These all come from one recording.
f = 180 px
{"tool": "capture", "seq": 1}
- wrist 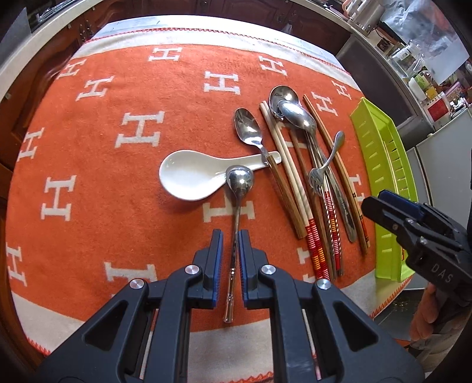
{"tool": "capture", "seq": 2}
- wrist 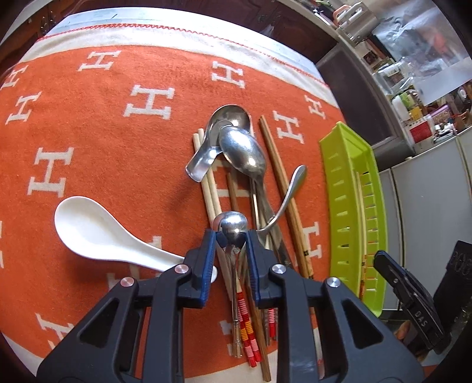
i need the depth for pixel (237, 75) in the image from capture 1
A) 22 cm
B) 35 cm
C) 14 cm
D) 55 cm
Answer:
A)
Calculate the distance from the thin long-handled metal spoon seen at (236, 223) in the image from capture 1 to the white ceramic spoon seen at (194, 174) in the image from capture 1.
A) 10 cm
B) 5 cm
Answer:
B)
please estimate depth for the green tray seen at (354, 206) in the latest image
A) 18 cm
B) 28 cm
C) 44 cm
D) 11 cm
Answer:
A)
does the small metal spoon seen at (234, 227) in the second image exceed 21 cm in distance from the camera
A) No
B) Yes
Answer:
A)
